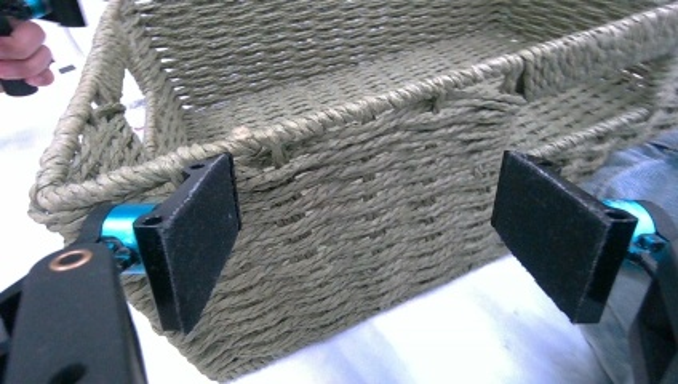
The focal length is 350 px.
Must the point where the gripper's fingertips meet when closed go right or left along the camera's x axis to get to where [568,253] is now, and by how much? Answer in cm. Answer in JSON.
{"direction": "right", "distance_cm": 4.1}

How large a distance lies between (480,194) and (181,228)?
0.135 meters

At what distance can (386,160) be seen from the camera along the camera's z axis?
13.3 centimetres

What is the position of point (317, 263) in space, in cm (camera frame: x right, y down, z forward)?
(-0.9, 3.0, 14.6)

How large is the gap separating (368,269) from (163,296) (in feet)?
0.339

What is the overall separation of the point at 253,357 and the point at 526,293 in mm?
142

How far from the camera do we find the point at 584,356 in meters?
0.158

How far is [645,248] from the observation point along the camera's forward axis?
71 millimetres

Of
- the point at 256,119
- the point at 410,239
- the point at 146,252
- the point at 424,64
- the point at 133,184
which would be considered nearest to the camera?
the point at 146,252

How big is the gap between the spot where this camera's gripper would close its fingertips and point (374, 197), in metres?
0.029

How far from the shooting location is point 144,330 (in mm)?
187

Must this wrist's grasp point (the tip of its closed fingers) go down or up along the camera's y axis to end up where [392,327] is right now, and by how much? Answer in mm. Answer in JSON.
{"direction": "down", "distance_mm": 62}

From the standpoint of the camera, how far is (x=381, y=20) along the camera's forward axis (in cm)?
36.0

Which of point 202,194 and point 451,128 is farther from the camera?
point 451,128

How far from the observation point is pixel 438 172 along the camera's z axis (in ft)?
0.483

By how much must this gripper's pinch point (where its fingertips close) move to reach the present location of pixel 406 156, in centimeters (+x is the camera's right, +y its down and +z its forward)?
(1.8, -2.0, 2.3)

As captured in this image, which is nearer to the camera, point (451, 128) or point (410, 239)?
point (451, 128)

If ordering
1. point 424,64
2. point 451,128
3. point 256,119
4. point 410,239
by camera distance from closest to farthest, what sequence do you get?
point 451,128 < point 410,239 < point 256,119 < point 424,64

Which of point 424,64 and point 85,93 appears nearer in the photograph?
point 85,93

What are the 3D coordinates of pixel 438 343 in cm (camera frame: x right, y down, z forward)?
(4.9, 7.4, 16.8)

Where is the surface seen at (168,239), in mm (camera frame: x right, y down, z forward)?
(-33, 9, 68)

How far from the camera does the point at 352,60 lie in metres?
0.371

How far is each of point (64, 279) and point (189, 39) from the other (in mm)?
299

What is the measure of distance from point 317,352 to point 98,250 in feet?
0.423

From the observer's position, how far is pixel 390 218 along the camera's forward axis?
14.9 cm

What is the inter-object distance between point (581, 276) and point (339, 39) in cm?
33.7

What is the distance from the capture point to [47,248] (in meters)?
0.237
